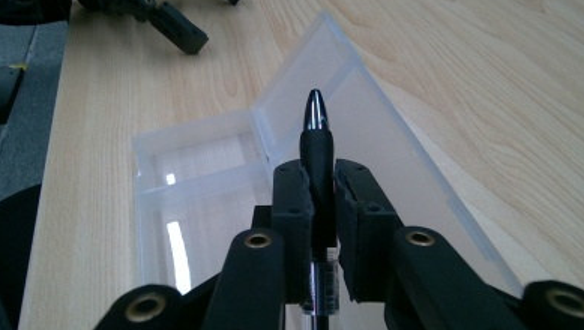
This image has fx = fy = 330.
Is the spot at pixel <284, 60> more in the foreground than the spot at pixel <56, 47>?
Answer:
yes
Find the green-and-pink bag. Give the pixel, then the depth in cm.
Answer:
I can't tell, because I don't see any green-and-pink bag.
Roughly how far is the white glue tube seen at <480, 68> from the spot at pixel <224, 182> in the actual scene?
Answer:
I don't see the white glue tube anywhere in the frame.
Does the spot at pixel <358, 275> appear closer to the camera than the spot at pixel <170, 86> in this picture?
Answer:
yes
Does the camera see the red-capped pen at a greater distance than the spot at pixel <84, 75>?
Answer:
I can't tell, because I don't see any red-capped pen.
In this picture, how far from the camera is the black pen?
Answer:
Estimated at 9.8 cm.
